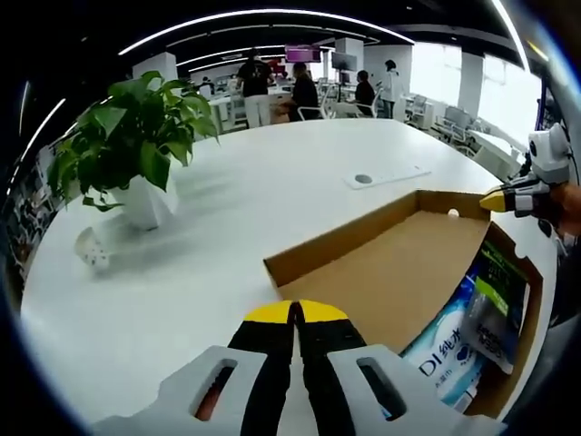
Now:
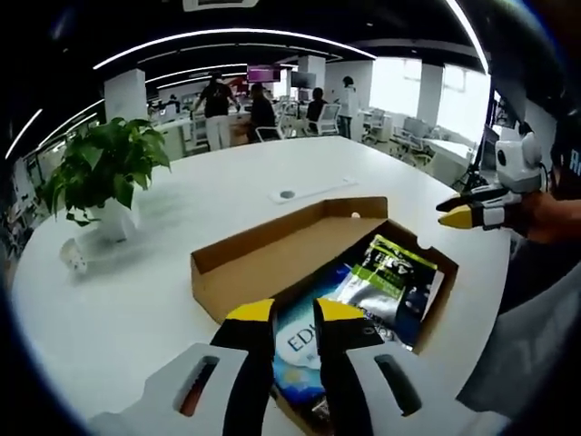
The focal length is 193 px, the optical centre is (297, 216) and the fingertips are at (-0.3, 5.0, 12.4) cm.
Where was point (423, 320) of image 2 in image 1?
[519, 336]
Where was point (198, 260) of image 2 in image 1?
[274, 268]
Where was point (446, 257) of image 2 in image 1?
[535, 268]
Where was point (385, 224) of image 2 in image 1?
[490, 228]
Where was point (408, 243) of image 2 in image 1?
[507, 251]
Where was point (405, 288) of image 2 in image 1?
[510, 302]
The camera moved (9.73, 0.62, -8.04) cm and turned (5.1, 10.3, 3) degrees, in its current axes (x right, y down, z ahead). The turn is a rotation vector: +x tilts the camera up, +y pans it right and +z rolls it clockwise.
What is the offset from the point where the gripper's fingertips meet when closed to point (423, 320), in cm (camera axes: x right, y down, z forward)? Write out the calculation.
In image 1: (519, 336)
Lens distortion: too large to triangulate
Estimated depth ≈ 18.1 cm
Right of the camera ≈ 16.2 cm
Down from the camera ≈ 13.3 cm
Offset = (right, down, depth) − fingertips = (16.2, 13.3, 18.1) − (-0.3, 5.0, 12.4) = (16.5, 8.3, 5.7) cm
Between the fingers? no
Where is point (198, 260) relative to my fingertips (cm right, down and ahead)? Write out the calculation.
In image 1: (274, 268)
Lens distortion: too large to triangulate
Estimated depth ≈ 27.1 cm
Right of the camera ≈ -15.8 cm
Down from the camera ≈ 6.9 cm
Offset = (right, down, depth) − fingertips = (-15.8, 6.9, 27.1) − (-0.3, 5.0, 12.4) = (-15.5, 1.9, 14.7) cm
Between the fingers? no
